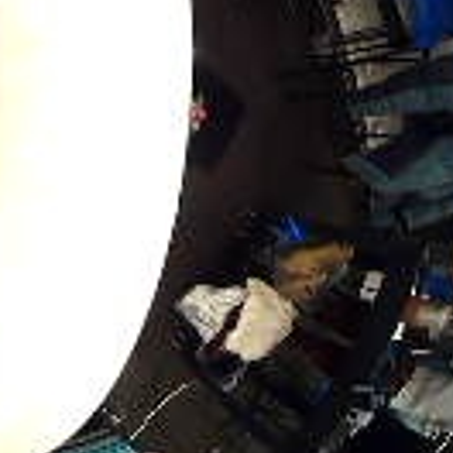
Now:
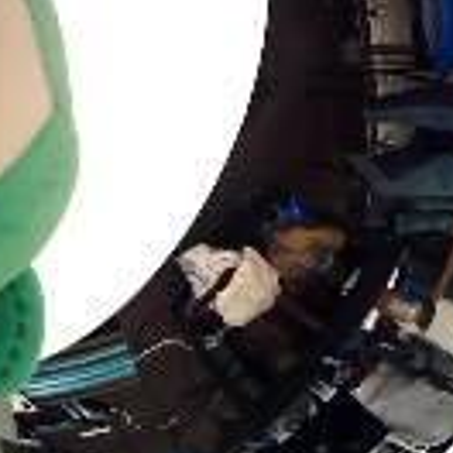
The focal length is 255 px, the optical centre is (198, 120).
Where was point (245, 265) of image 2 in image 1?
[252, 300]
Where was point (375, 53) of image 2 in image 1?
[348, 43]
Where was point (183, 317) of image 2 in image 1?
[195, 364]
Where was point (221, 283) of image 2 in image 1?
[230, 322]
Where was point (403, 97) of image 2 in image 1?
[386, 84]
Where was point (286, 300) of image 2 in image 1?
[305, 321]
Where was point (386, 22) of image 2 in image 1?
[352, 8]
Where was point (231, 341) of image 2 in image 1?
[254, 373]
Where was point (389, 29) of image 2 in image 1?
[357, 15]
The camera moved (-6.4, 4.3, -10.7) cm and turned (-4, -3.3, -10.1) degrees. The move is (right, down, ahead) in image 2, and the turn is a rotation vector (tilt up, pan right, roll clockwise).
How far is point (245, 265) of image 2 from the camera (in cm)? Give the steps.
Same point in image 1: (252, 300)
Lens distortion: too large to triangulate
Estimated depth ≈ 96.7 cm
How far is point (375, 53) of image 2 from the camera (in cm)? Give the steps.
Same point in image 1: (348, 43)
Lens distortion: too large to triangulate
Estimated depth ≈ 171.0 cm
